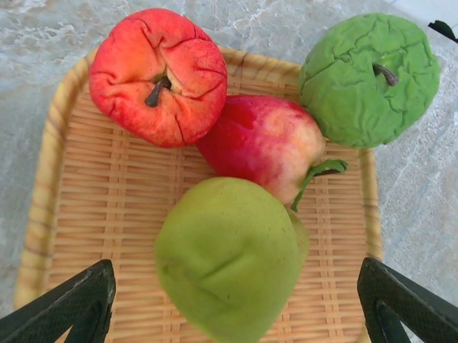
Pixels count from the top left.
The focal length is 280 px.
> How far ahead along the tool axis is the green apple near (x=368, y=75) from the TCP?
6.9 centimeters.
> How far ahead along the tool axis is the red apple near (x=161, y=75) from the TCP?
4.9 centimeters.
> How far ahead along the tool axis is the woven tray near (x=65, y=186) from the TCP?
4.7 centimeters.
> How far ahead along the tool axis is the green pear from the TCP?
0.7 centimeters.
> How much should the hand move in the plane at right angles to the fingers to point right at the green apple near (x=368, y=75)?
6.2 centimeters right, 5.6 centimeters up.
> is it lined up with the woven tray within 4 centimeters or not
No.
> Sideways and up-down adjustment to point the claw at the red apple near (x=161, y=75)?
3.1 centimeters left, 5.8 centimeters up.
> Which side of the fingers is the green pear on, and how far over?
0.3 centimeters left.
